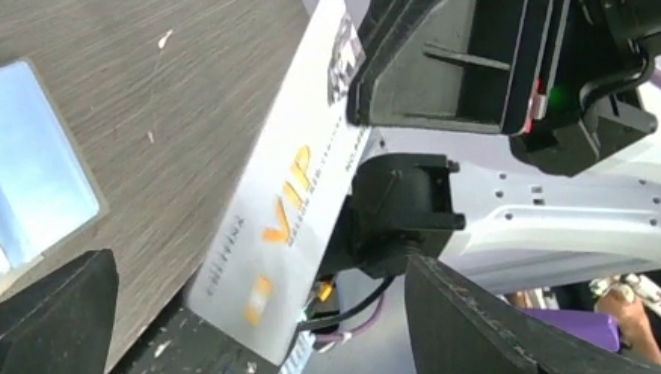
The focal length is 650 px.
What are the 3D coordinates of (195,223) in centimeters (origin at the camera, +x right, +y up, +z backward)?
(-10.0, -2.7, -47.3)

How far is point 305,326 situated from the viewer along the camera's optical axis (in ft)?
1.868

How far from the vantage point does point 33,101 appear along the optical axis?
34.5 cm

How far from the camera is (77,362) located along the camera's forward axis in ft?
0.372

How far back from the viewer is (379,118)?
18.3cm

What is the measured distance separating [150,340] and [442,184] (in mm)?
244

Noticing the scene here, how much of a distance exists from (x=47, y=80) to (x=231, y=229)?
11.40 inches

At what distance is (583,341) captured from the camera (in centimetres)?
9.7

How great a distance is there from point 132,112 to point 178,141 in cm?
4.9

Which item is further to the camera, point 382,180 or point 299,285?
point 382,180

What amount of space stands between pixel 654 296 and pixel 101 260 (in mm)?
1450

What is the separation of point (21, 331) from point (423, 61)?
5.63 inches

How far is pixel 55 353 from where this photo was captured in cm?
10.1

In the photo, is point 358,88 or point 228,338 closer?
point 358,88

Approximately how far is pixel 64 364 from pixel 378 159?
1.390 ft

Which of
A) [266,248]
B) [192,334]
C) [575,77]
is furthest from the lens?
[192,334]

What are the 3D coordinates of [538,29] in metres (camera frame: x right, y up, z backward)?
(0.071, 0.055, -0.233)

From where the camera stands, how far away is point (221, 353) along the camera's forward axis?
46.1cm

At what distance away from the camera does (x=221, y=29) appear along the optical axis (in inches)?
22.50

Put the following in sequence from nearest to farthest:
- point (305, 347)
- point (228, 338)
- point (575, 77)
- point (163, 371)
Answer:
point (575, 77), point (163, 371), point (228, 338), point (305, 347)

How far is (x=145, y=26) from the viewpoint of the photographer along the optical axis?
476 millimetres

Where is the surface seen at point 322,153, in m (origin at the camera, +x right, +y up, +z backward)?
(-0.003, 0.009, -0.168)

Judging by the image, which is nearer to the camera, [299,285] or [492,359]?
[492,359]
